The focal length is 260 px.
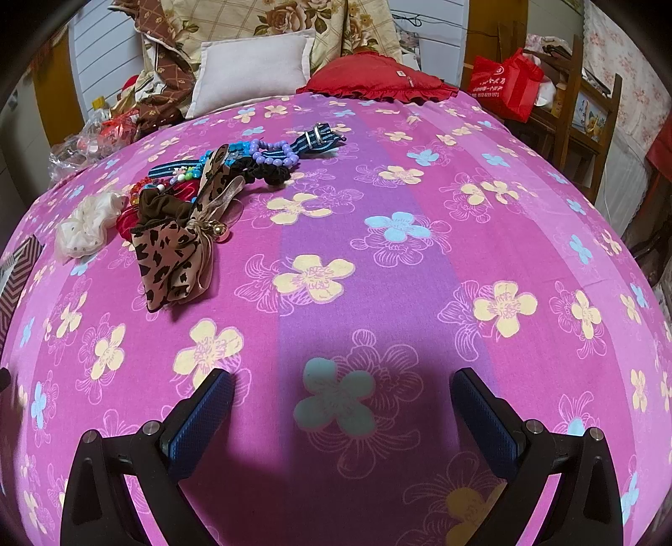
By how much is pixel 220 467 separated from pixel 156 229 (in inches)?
4.57

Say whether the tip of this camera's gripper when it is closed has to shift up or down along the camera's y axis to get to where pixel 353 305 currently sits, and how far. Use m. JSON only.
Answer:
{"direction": "up", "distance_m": 0.032}

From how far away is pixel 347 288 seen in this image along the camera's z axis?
5.69 inches

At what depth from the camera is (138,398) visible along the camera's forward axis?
4.08 inches

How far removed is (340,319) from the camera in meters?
0.133

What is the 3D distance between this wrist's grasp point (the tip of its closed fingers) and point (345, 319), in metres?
0.026

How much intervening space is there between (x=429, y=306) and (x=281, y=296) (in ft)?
0.271

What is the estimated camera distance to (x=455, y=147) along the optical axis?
27.5cm

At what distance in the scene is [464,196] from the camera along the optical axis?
20.1 cm

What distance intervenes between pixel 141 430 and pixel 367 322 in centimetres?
11.3

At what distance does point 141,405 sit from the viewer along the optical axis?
0.333 feet

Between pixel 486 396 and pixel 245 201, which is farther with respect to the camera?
pixel 245 201

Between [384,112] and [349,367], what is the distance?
0.448 m

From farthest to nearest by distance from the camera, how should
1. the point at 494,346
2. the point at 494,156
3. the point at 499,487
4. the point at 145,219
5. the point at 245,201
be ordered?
the point at 494,156 → the point at 245,201 → the point at 145,219 → the point at 494,346 → the point at 499,487

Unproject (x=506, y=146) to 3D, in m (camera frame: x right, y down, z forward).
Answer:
(0.288, -0.258, 0.317)

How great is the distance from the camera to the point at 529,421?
2.49 inches

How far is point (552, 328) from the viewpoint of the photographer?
0.407 feet

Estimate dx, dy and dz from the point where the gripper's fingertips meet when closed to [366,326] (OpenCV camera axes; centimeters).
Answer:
(1.3, -2.2, 0.1)

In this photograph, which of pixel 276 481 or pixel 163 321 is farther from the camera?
pixel 163 321

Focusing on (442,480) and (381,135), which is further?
(381,135)

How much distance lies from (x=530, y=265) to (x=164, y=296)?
244 mm

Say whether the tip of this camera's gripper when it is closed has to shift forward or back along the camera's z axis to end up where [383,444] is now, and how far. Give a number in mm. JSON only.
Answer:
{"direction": "back", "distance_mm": 33}

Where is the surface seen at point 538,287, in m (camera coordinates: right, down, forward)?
(0.141, -0.007, 0.143)

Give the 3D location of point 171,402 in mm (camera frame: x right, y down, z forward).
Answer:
(-86, 54, 105)

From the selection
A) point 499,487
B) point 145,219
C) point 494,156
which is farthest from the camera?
point 494,156

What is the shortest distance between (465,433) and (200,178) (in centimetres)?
29.6

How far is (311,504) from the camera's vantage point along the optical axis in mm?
81
